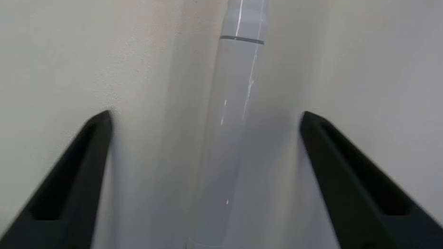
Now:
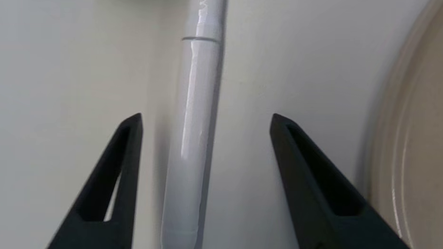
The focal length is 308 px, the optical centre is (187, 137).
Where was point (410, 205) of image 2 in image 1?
out of view
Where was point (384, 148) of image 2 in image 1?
out of view
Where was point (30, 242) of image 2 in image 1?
out of view
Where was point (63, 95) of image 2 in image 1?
out of view
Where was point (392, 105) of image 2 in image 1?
out of view
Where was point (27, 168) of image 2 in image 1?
out of view
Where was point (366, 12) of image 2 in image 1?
out of view
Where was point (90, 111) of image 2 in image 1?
out of view
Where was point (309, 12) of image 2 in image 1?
out of view
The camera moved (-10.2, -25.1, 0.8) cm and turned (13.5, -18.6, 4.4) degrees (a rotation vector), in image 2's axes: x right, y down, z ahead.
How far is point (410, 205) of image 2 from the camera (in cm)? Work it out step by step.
In image 1: out of view, so can't triangulate
Depth ≈ 11.7 cm
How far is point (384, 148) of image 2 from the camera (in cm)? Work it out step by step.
In image 1: out of view, so can't triangulate
Depth ≈ 11.8 cm
